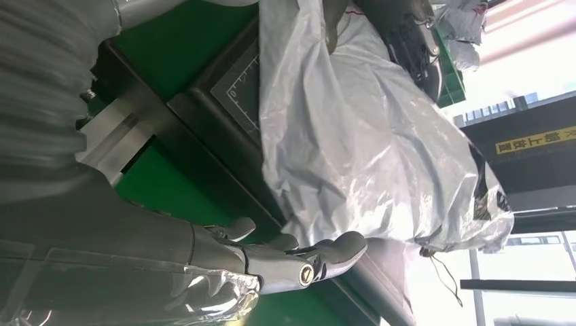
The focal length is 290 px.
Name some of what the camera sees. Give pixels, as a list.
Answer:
- package (354,130)

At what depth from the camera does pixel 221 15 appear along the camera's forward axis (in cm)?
23.7

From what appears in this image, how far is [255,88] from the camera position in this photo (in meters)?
0.217

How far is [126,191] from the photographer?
0.737 ft

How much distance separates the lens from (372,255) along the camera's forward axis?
0.968 feet

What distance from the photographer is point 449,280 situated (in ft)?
1.869
